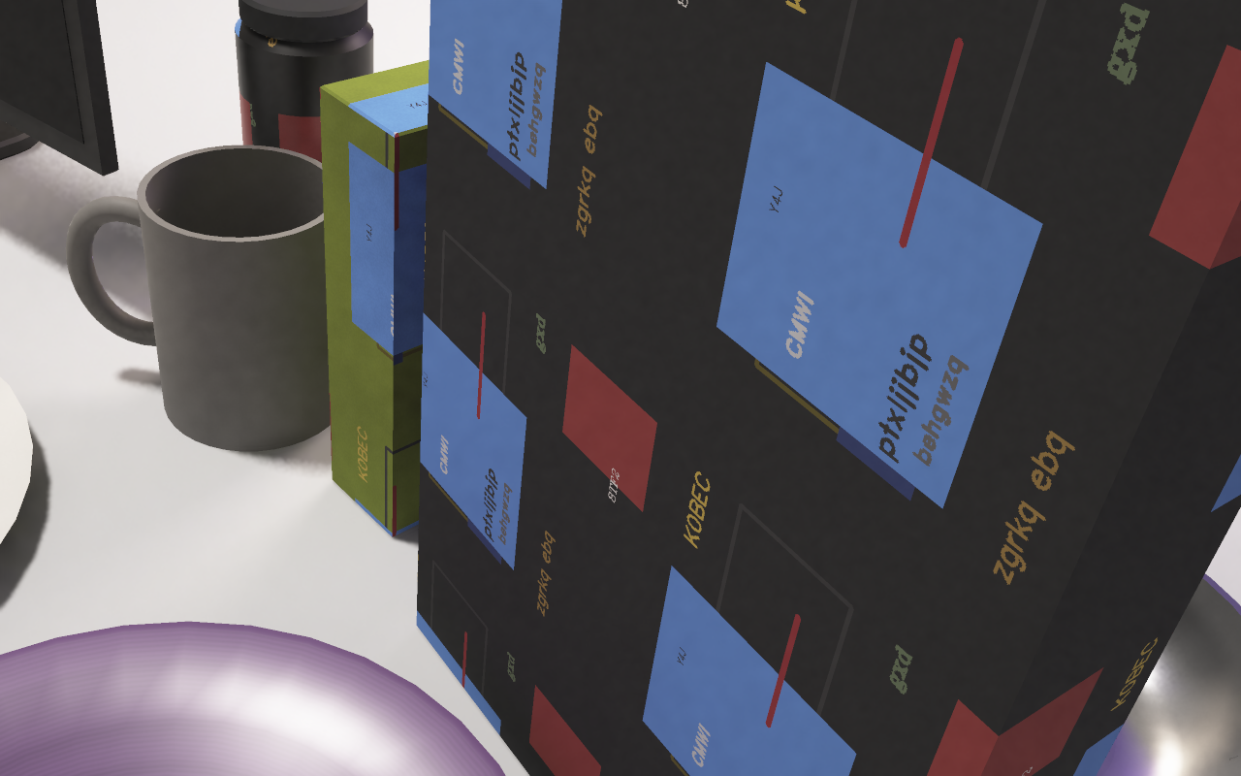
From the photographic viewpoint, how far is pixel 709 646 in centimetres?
29.8

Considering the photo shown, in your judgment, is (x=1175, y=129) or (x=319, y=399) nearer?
(x=1175, y=129)

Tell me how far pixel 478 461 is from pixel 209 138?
0.43 meters

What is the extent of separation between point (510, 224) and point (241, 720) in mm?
189

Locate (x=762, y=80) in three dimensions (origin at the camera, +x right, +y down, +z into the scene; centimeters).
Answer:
(2.5, -5.5, 22.9)

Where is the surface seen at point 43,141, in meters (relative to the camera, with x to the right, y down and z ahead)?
(-0.242, -0.103, 0.539)

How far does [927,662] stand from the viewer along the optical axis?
237 millimetres

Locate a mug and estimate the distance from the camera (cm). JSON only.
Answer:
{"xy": [226, 291], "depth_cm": 46.9}

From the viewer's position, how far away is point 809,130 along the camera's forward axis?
223 mm

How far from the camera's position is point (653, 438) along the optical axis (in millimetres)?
291

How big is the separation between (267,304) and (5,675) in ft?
0.51

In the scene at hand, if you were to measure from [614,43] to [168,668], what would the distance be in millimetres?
258

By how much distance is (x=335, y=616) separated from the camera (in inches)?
17.77

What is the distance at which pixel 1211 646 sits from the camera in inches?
17.67

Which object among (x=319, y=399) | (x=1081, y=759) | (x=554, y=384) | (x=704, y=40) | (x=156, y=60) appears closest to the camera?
(x=704, y=40)

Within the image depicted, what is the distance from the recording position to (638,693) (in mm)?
332

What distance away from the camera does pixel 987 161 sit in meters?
0.19

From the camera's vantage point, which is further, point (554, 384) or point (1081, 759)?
point (554, 384)
